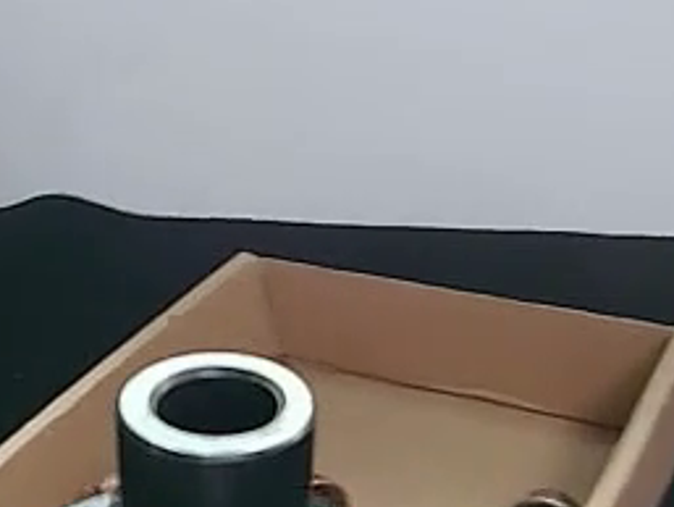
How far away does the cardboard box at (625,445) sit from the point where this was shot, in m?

0.304 m.

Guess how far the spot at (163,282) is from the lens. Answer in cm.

47.7 cm.

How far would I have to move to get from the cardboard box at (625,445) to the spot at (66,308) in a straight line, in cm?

24.2 cm.

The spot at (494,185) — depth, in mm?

479 mm.

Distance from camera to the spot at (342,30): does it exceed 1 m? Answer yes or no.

No.

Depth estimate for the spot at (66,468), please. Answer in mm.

329 mm.

